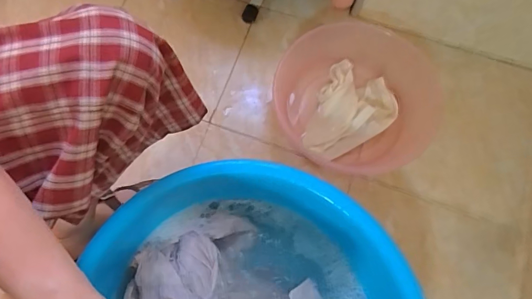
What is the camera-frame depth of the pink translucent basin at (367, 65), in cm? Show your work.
Edge pixels: (272, 96), (441, 96)
True span parallel to the image plane ~ 33.0 cm
Apparent span = 441 - 272 = 169 px
Focal length ~ 380 px
Distance = focal length * true span / apparent span = 380 * 33.0 / 169 = 74.2 cm
